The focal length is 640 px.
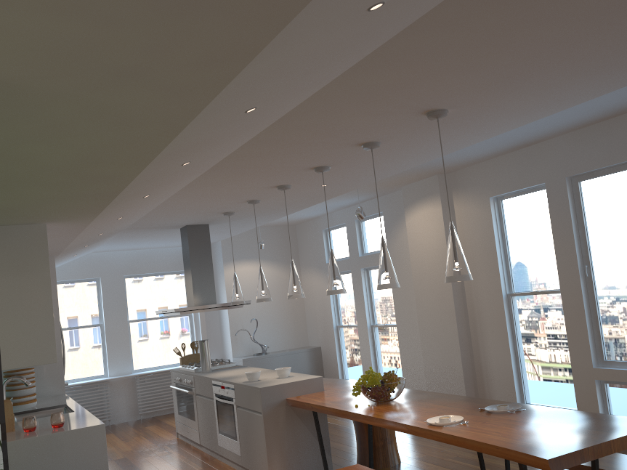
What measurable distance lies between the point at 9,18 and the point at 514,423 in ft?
10.5

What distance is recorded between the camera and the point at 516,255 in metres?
6.41

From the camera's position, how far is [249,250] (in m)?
10.2

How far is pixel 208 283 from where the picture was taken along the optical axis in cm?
759

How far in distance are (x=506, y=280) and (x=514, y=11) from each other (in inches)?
175

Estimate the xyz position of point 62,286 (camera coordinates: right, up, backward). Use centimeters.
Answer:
(-368, -76, -949)

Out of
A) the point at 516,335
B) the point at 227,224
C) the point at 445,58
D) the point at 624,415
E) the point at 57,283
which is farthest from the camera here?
the point at 57,283

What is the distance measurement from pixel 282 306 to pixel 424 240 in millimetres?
3599

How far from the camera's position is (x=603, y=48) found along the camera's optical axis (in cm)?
294

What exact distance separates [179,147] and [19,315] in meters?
2.22

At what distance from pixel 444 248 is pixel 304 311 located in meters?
3.91

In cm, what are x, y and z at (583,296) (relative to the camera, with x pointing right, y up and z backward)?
(235, -53, -559)

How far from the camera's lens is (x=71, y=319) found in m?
9.48

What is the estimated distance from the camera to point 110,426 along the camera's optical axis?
9.30 m

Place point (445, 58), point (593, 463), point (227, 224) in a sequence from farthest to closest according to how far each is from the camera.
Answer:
point (227, 224), point (593, 463), point (445, 58)

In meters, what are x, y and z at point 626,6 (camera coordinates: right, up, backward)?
(1.21, 0.88, -2.49)

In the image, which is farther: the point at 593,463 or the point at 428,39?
the point at 593,463

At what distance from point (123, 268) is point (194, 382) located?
3.32m

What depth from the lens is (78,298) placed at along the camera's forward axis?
956cm

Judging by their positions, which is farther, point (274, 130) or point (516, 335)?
point (516, 335)

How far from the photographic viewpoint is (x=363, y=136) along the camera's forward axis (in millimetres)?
4155

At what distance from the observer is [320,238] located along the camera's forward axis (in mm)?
9835

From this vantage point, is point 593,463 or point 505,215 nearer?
point 593,463
